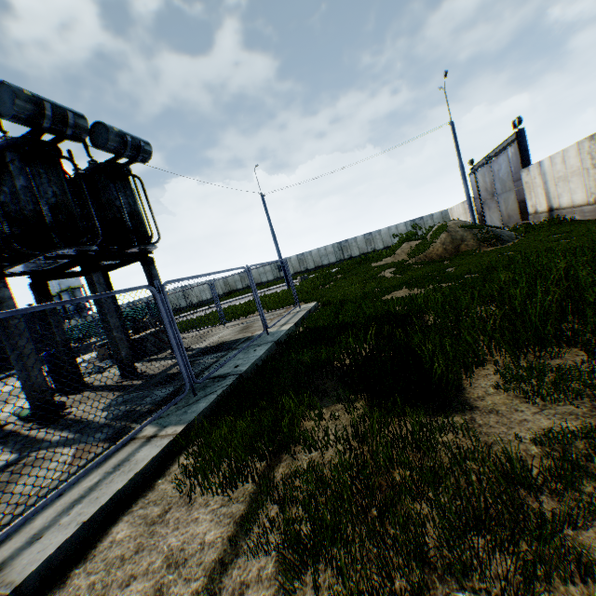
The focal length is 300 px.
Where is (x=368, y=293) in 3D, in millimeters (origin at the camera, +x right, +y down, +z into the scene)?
(2597, -155, 11008)

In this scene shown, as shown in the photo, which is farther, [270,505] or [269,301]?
[269,301]

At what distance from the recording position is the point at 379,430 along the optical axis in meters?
3.08

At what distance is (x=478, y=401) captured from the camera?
3.24 m

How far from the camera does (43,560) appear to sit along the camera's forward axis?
253 centimetres

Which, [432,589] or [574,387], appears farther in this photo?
[574,387]

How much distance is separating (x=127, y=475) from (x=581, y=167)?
2020 centimetres

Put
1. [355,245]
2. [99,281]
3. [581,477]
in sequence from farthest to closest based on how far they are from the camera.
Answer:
1. [355,245]
2. [99,281]
3. [581,477]

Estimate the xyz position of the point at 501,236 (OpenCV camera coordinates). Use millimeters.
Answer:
(10482, -3190, 15352)

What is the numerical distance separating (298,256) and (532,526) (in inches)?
1863

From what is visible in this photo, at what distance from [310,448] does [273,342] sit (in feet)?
16.0

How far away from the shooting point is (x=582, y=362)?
3.33 m

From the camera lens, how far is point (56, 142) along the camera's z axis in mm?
7879

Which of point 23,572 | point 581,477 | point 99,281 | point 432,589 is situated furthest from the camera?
point 99,281

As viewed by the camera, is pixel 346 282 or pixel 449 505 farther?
pixel 346 282

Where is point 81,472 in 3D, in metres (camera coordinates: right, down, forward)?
(-2.52, 2.03, 3.46)

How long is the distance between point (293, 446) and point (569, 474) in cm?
239

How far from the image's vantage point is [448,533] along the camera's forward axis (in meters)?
1.83

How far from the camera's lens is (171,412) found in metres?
5.05

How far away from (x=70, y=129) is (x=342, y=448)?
983cm

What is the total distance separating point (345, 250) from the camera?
46156 mm

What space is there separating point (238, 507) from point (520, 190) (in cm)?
2534

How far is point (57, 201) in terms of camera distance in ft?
25.2
